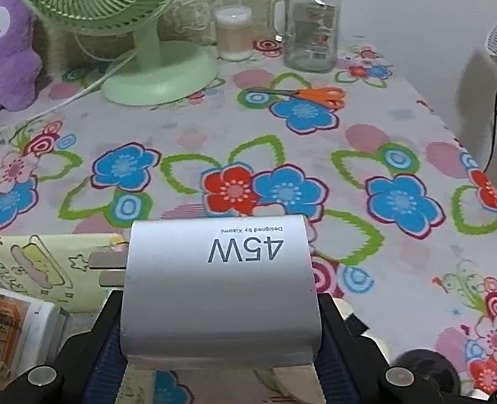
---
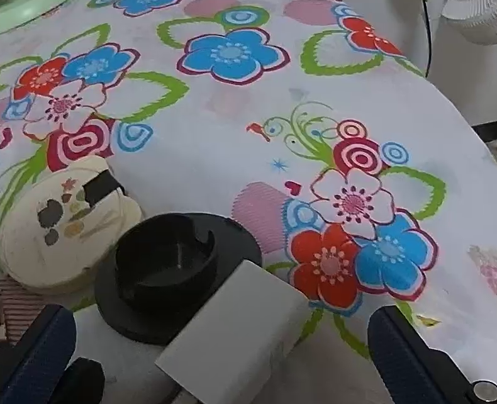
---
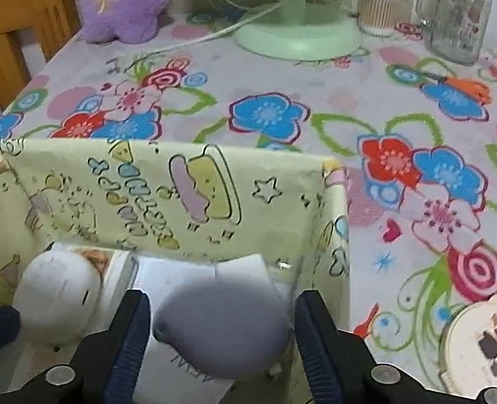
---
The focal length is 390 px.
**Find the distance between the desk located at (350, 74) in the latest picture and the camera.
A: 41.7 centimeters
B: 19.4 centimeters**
A

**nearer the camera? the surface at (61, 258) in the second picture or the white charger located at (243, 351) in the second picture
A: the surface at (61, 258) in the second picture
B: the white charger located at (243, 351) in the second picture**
B

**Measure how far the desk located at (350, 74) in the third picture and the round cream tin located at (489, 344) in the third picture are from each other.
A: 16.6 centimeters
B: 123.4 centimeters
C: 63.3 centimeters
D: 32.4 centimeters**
D

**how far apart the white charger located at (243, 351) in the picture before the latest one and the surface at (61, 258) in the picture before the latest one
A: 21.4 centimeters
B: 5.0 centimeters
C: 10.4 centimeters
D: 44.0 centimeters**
C

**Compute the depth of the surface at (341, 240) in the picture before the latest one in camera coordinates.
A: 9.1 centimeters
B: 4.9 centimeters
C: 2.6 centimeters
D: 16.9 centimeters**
D

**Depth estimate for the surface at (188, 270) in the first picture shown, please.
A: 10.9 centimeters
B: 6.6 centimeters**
A

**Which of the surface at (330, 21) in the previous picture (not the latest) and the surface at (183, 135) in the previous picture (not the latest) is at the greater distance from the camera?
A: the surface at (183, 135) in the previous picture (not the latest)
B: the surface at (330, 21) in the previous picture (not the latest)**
B

